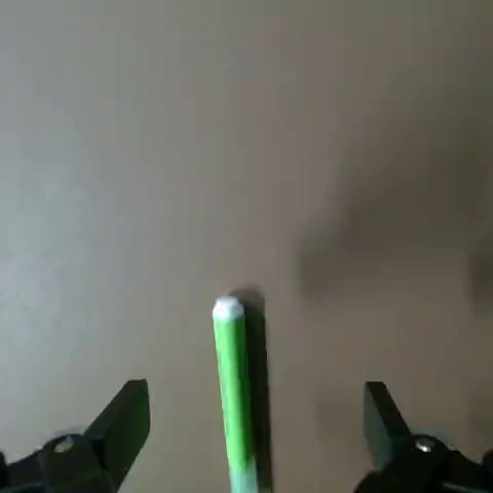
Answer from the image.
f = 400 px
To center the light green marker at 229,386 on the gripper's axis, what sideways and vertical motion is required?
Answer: left: 0.017 metres, down: 0.020 metres
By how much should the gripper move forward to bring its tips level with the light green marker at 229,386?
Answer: approx. 0.043 metres
